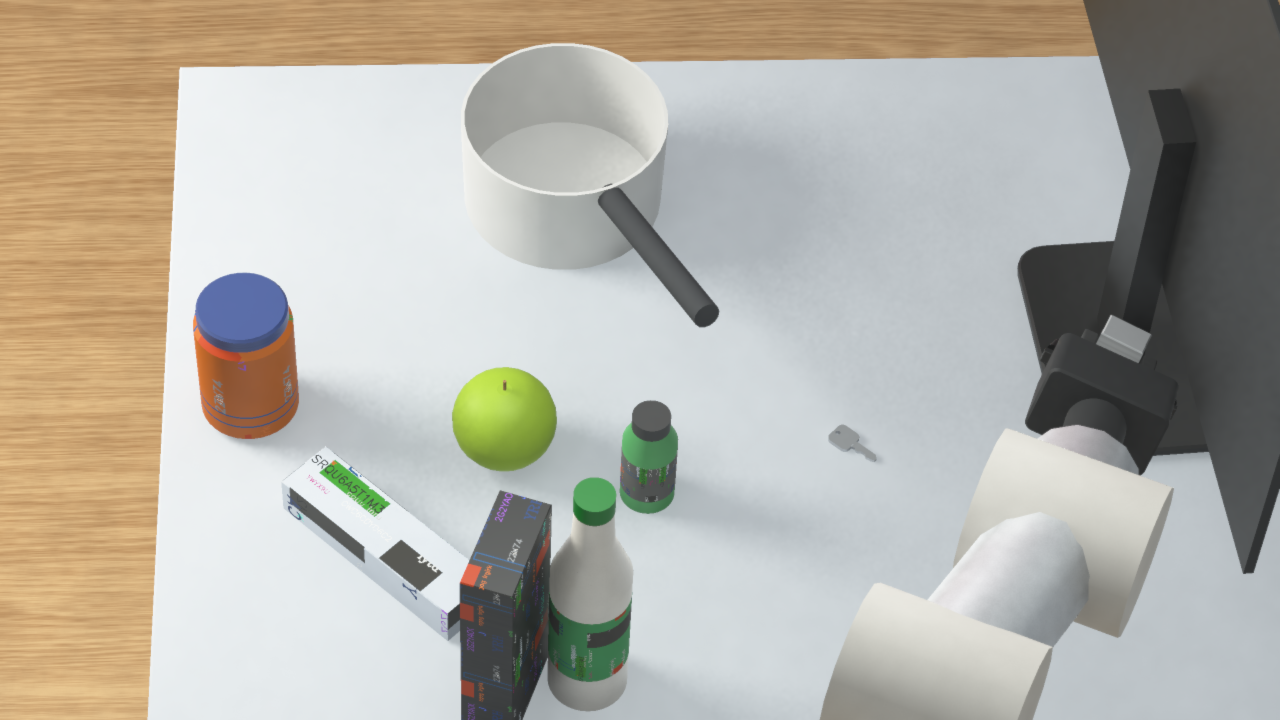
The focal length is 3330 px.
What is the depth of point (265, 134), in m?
2.826
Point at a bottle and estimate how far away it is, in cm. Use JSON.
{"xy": [590, 605], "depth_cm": 236.7}
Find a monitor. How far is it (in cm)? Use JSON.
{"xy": [1190, 234], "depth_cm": 251.6}
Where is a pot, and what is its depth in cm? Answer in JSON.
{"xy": [571, 164], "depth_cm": 281.1}
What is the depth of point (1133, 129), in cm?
266.4
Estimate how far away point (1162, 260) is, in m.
2.581
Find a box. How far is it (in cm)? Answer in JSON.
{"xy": [378, 538], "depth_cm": 252.3}
